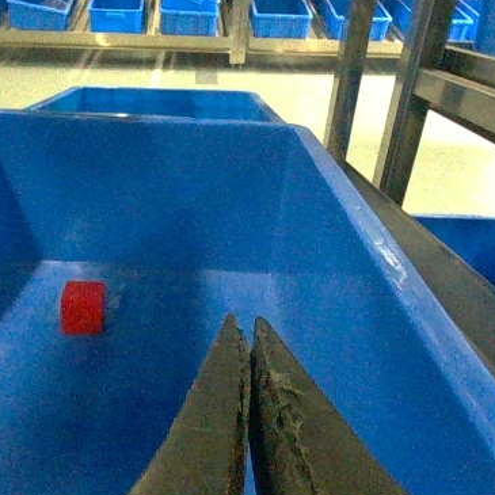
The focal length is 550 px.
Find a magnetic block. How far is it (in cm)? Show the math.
Location: (82, 305)
Endpoints: (81, 336), (84, 281)
Span in pixels = √((84 − 81)² + (336 − 281)²) = 55 px
Real span ≈ 4.8 cm
Depth = focal length × real span / span in pixels = 550 × 4.8 / 55 = 48.0 cm
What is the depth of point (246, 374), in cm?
8.2
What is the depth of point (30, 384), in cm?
42.3
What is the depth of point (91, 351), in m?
0.463
